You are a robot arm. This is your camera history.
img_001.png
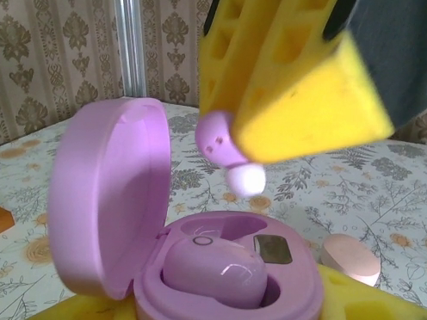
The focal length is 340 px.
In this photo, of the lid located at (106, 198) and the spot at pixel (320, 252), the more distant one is the spot at pixel (320, 252).
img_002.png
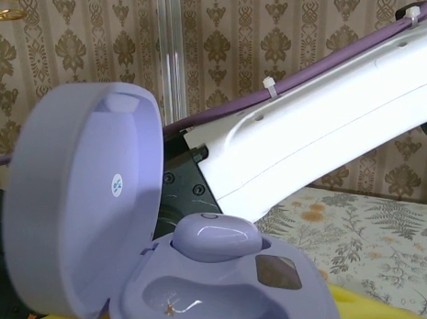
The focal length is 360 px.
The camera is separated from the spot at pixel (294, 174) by 0.204 metres.
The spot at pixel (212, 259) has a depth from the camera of 0.079 metres.
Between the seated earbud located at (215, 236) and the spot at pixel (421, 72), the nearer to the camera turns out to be the seated earbud located at (215, 236).
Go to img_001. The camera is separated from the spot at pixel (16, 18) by 0.570 metres.
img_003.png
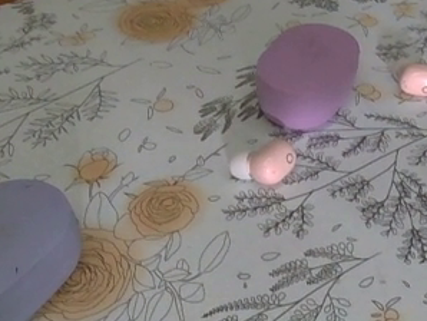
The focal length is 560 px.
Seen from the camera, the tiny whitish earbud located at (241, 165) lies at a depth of 0.231 metres.
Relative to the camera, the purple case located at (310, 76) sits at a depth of 0.244 metres.
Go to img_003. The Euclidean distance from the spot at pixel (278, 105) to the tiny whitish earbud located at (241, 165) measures 0.035 metres.
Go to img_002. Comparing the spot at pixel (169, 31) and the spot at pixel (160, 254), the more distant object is the spot at pixel (169, 31).
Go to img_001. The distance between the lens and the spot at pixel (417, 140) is 0.648 metres.
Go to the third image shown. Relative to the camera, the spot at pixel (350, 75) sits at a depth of 0.250 metres.
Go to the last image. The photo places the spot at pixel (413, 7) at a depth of 0.335 metres.
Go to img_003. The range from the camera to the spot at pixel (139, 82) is 0.290 metres.
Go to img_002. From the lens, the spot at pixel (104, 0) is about 0.697 metres away.
